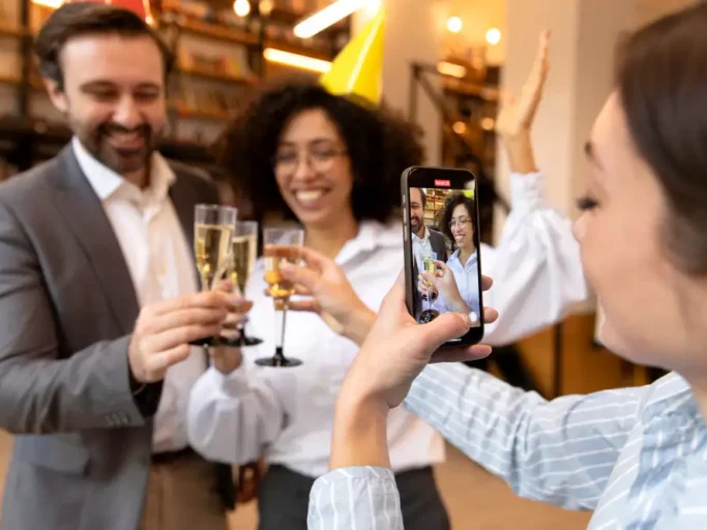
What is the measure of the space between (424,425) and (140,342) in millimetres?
658

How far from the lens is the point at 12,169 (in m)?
4.74

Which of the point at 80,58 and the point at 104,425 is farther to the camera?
the point at 80,58

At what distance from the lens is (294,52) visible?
6186 millimetres

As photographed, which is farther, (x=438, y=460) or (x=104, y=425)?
(x=438, y=460)

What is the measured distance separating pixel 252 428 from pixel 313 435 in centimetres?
14

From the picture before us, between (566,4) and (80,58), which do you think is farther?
(566,4)

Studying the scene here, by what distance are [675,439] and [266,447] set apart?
923 mm

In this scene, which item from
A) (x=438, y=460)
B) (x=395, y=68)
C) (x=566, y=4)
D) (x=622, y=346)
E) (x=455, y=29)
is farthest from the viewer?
(x=455, y=29)

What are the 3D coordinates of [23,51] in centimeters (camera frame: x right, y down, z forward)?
(-247, -160, 467)

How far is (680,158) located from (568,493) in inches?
23.9

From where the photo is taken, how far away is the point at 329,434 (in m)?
1.35

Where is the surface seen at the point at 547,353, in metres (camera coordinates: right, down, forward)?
(1.34, 0.61, 4.34)

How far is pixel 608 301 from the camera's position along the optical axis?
25.3 inches

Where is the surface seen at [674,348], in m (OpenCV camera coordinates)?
(0.31, 0.08, 0.60)

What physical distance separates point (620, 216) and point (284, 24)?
6.26 metres

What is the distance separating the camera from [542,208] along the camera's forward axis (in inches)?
61.1

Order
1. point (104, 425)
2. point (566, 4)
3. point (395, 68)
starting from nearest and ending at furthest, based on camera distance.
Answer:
point (104, 425) → point (566, 4) → point (395, 68)

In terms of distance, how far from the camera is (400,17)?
557 cm

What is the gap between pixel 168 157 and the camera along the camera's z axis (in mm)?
4766

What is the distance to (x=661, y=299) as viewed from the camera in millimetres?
595

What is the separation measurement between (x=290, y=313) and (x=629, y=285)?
0.99 m

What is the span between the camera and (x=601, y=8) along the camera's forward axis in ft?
14.7
